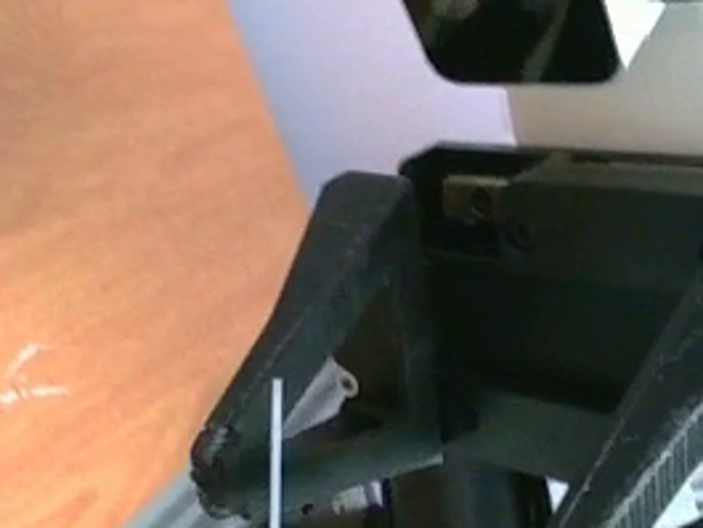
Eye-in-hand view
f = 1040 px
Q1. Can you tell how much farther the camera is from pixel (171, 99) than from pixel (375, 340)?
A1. 38.3 cm

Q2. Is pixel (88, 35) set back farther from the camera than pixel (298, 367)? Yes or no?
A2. Yes

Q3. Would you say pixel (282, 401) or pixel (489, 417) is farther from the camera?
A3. Pixel (489, 417)

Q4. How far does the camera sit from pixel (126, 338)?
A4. 48.6 cm

